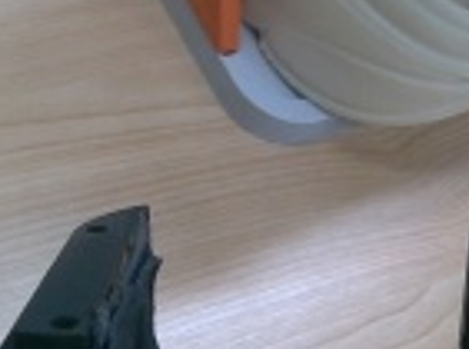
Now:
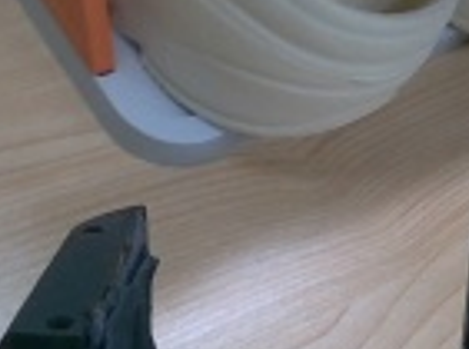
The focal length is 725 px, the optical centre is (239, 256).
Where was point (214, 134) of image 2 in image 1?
[320, 117]
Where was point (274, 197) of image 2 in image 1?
[366, 182]
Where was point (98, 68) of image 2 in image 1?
[223, 47]
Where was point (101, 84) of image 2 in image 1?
[225, 63]
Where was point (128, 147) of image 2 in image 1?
[241, 122]
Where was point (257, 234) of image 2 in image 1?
[350, 212]
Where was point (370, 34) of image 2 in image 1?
out of view
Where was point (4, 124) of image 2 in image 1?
[135, 90]
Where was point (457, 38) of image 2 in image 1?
out of view
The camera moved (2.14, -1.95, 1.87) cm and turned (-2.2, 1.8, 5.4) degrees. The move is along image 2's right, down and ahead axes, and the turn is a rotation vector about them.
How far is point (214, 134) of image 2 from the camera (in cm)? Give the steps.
Same point in image 1: (320, 117)
Lens distortion: small
Corrected for the turn = (320, 117) rotated by (2.2, -1.8, -5.4) degrees = (283, 82)
Disparity in x = 283 - 214 = 69 px
Pixels from centre = 283 - 239 = 44 px
Depth = (focal length × move right - pixels from centre × move ahead) / disparity = (725 × 2.14 - 44 × 1.87) / 69 = (1551.5 - 82.28) / 69 = 1469.22 / 69 = 21.3 cm
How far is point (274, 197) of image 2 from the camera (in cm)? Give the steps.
Same point in image 1: (366, 182)
Lens distortion: small
Corrected for the turn = (366, 182) rotated by (2.2, -1.8, -5.4) degrees = (334, 144)
Disparity in x = 334 - 274 = 60 px
Pixels from centre = 334 - 239 = 95 px
Depth = (focal length × move right - pixels from centre × move ahead) / disparity = (725 × 2.14 - 95 × 1.87) / 60 = (1551.5 - 177.65) / 60 = 1373.85 / 60 = 22.9 cm
